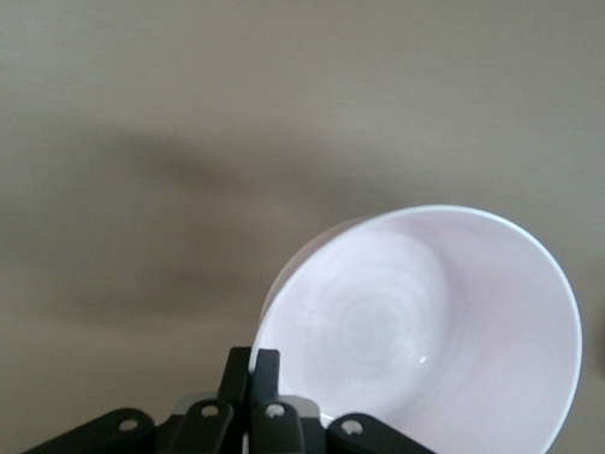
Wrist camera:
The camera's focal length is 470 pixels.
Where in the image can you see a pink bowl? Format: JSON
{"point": [423, 340]}

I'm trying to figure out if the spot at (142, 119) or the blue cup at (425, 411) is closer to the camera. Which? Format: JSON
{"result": null}

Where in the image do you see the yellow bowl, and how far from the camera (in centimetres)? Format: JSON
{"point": null, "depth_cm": null}

